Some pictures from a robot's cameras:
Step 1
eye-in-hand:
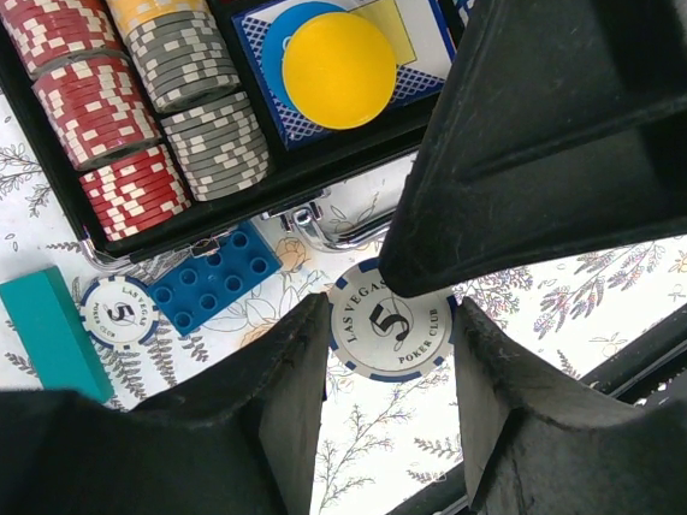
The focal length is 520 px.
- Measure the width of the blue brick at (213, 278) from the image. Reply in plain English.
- The width across the blue brick at (213, 278) works out to 29 millimetres.
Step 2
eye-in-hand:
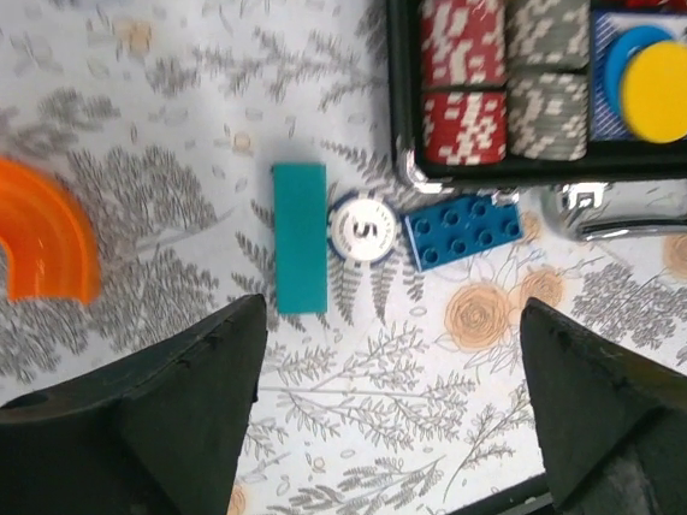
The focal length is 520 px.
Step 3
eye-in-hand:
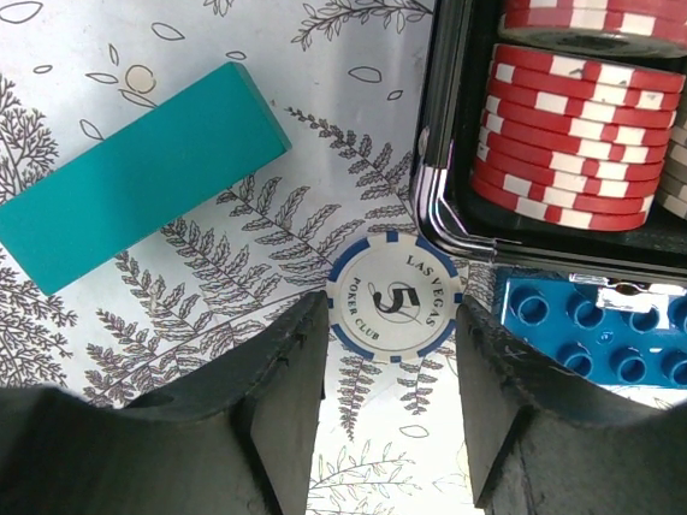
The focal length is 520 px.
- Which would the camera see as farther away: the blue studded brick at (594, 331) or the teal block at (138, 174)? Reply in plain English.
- Ranking the blue studded brick at (594, 331) and the teal block at (138, 174) by depth, the farther comes out as the blue studded brick.
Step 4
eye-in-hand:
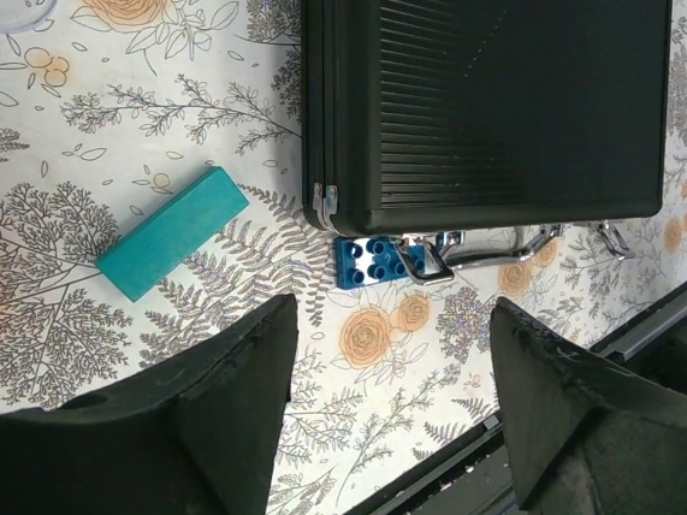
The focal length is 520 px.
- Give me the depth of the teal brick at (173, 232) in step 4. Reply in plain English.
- The teal brick at (173, 232) in step 4 appears at a camera distance of 253 millimetres.
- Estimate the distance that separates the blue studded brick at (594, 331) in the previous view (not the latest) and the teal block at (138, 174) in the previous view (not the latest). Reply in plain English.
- As the crow flies, the blue studded brick at (594, 331) in the previous view (not the latest) to the teal block at (138, 174) in the previous view (not the latest) is 129 millimetres.
